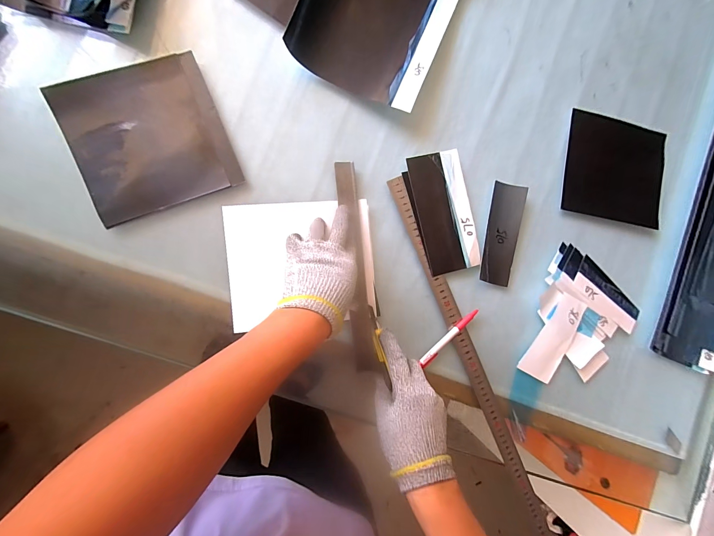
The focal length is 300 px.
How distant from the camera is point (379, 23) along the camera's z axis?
44.0 centimetres

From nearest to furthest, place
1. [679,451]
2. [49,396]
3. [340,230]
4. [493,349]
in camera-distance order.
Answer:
[340,230] → [493,349] → [679,451] → [49,396]

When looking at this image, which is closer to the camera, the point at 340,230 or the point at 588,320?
the point at 340,230

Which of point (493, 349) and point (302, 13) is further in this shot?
point (493, 349)

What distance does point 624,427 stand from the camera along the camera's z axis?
49.6cm

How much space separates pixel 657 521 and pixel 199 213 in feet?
3.004

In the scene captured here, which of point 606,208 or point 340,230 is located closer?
point 340,230

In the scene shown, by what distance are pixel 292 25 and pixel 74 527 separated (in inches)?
19.48

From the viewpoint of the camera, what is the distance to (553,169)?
1.591ft

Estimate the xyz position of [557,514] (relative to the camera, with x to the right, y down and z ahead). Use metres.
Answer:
(0.461, 0.568, 0.700)

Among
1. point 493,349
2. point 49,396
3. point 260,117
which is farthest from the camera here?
point 49,396

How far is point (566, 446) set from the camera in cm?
77.3

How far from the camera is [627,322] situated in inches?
19.29

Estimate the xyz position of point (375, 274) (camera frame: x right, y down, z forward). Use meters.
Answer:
(0.027, 0.010, 0.436)

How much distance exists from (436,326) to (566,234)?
259 millimetres

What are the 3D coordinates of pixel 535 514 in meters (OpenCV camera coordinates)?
(0.270, 0.373, 0.460)

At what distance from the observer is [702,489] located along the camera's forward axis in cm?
51.1

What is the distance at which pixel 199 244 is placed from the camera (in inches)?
15.62

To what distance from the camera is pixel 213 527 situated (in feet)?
0.984

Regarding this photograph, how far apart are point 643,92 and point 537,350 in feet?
1.524

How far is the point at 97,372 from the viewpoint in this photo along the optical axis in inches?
39.46

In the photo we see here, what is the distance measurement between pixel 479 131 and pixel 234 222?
386mm

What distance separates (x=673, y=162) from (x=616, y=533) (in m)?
0.697
